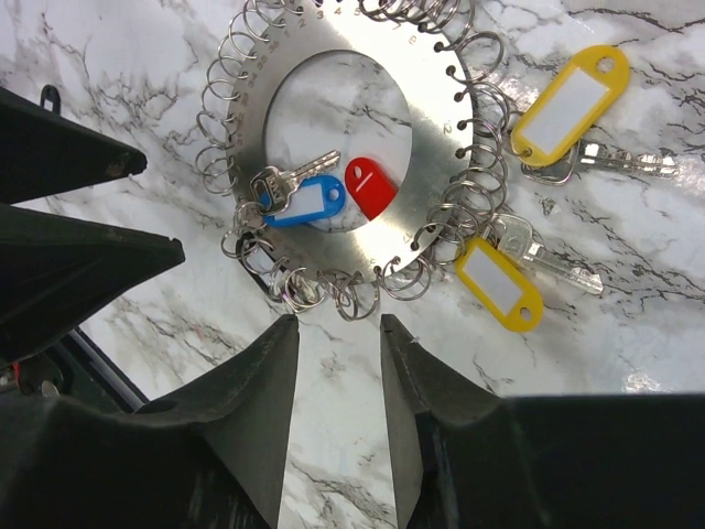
**Question:** The arm nudges the red tag at (368, 184) directly toward the yellow tag at (593, 79). In which image direction does the red tag at (368, 184) move, right or left? Format: JSON
**Answer:** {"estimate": "right"}

**Question:** Shifting the gripper to the camera's right: is that moving closer to the yellow tag at (593, 79)? Format: JSON
**Answer:** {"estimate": "yes"}

**Question:** Sweeping your eyes right to left across the picture, which one do you see second, the silver key at (530, 254) or the red tag at (368, 184)? Format: JSON
**Answer:** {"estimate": "the red tag"}

**Question:** Suppose the gripper grabbed at its current spot and missed the silver key at (530, 254); from the camera's view, was the miss to the right or left of the silver key at (530, 254)? Format: JSON
**Answer:** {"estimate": "left"}

